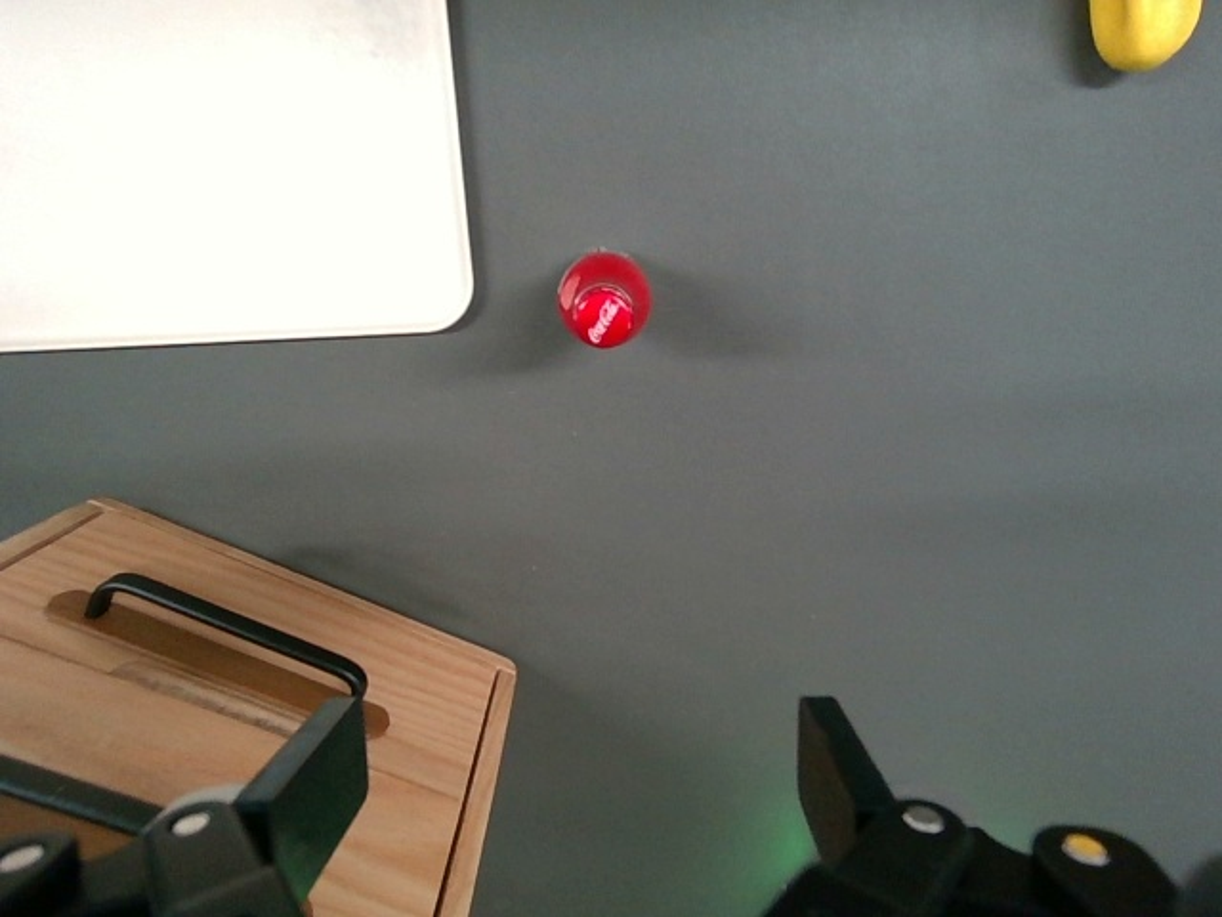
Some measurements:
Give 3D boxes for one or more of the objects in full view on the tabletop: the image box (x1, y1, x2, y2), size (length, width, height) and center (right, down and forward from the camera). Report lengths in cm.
red bottle: [558, 250, 651, 348], [4.2, 3.9, 18.3], [-0.4, -9.9, 42.0] cm

